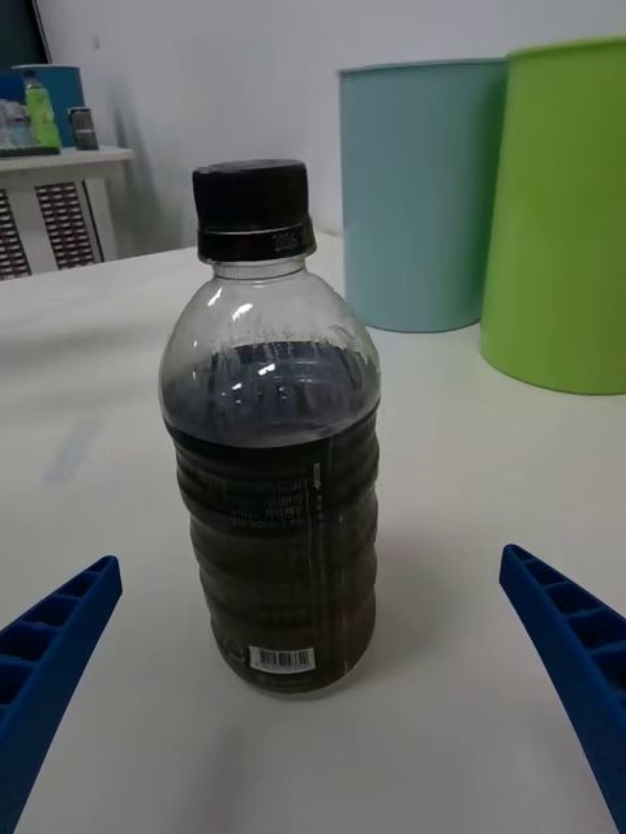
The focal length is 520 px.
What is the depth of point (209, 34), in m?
1.035
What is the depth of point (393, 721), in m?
0.187
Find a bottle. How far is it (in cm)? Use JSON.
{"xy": [268, 400], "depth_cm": 13.2}
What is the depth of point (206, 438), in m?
0.137
